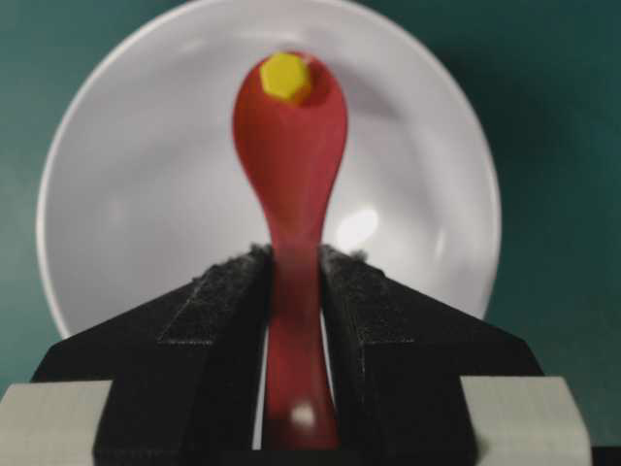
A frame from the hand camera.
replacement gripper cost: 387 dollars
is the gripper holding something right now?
yes, it's got something between its jaws.
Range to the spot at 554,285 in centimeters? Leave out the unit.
25.8
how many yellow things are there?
just one
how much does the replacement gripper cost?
it costs 387 dollars.
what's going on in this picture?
a black gripper is holding a red spoon with a small yellow piece on it, over a round white dish on a green surface.
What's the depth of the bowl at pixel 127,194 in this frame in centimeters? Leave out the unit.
25.6
